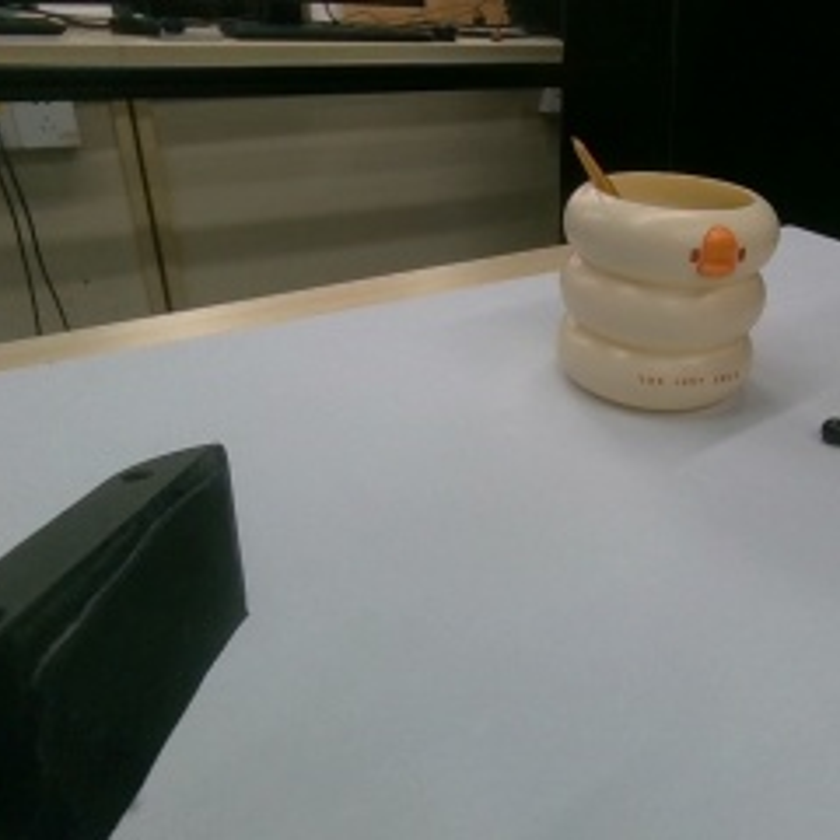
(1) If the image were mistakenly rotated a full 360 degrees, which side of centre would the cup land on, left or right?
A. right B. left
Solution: A. right
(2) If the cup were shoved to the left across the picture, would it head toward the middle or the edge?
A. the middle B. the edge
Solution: A. the middle
